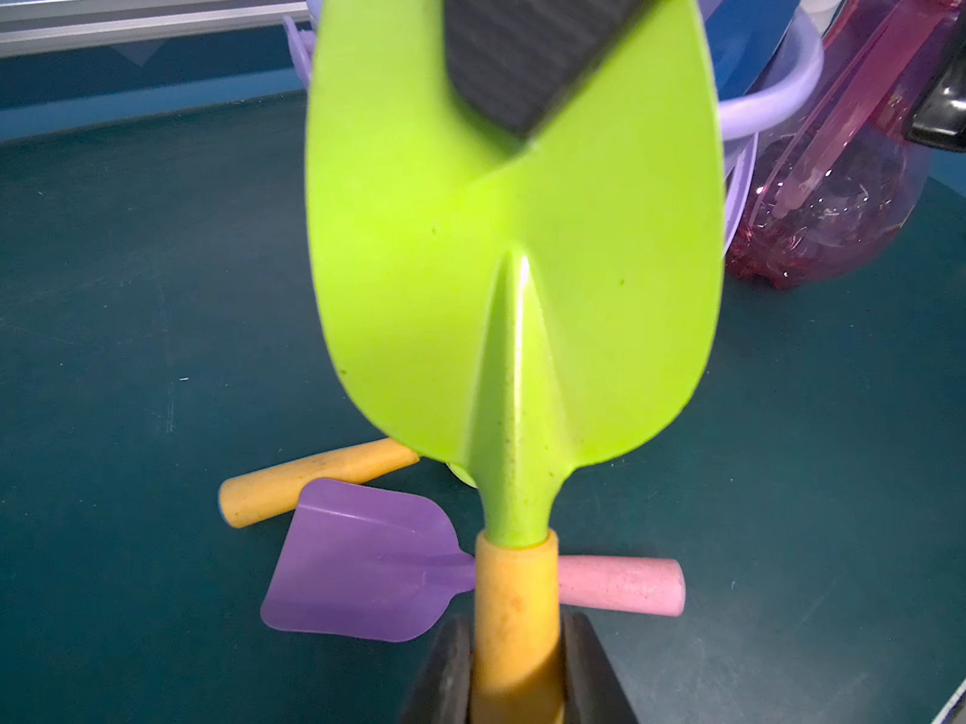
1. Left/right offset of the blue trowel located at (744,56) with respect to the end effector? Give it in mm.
99 millimetres right, roughly.
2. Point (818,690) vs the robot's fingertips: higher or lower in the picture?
Point (818,690) is lower in the picture.
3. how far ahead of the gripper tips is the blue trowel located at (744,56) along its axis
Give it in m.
I'd say 0.159 metres.
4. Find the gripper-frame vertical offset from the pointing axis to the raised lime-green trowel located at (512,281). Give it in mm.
The gripper should go 72 millimetres up.
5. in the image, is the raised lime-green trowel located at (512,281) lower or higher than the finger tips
In the image, the raised lime-green trowel located at (512,281) appears higher than the finger tips.
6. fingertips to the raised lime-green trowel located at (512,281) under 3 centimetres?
No
